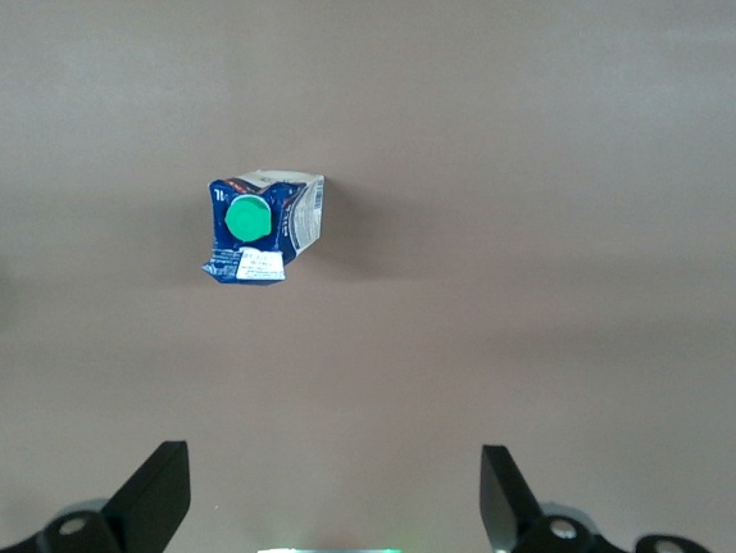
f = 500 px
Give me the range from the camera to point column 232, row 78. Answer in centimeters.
About 52.3 centimeters.
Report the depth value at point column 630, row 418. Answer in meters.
0.615 meters.
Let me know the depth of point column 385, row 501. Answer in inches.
25.7 inches, roughly.
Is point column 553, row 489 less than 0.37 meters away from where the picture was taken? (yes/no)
no
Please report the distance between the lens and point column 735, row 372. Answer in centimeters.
Depth: 59.7 centimeters.
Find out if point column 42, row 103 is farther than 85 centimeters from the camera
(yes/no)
no
